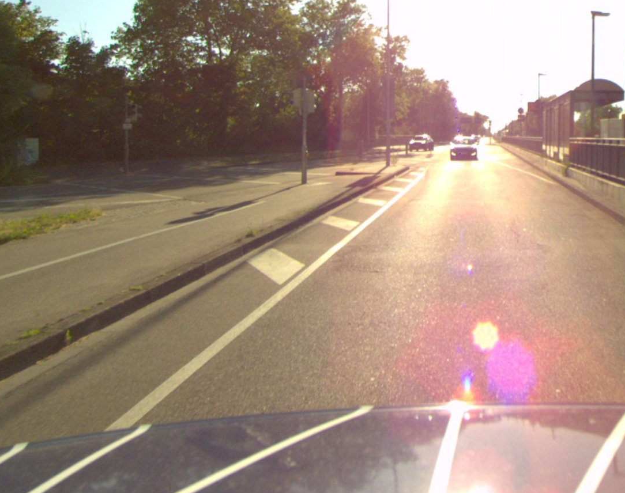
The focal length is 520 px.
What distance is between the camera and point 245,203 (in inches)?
564

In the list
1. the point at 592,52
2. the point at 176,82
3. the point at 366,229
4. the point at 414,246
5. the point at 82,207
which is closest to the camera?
the point at 414,246

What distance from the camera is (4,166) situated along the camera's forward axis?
21.3 meters

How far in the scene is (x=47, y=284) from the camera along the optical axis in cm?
696

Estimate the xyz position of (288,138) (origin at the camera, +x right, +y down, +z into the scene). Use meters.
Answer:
(-1.73, -8.94, 45.17)

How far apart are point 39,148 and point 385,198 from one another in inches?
835

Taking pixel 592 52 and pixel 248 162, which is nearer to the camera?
pixel 592 52

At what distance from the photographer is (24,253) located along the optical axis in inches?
352

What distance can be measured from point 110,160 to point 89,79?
4635mm

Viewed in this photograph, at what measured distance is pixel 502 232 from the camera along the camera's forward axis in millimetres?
8448

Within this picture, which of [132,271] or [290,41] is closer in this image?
[132,271]

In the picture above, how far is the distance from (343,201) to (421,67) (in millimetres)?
47390

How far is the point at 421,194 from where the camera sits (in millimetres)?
14531

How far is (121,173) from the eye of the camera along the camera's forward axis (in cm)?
2649

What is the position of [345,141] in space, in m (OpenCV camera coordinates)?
(3.48, -10.38, 53.51)

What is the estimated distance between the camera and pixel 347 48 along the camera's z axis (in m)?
43.9

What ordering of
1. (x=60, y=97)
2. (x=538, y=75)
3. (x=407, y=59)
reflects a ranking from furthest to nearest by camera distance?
(x=407, y=59)
(x=60, y=97)
(x=538, y=75)

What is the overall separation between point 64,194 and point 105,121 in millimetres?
15264

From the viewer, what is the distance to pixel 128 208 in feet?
47.8

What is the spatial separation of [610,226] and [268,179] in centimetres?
1520

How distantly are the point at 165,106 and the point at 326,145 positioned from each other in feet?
53.6

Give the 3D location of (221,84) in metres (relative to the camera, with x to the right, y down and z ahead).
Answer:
(-5.80, -10.79, 36.64)

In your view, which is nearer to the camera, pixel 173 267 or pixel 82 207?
pixel 173 267
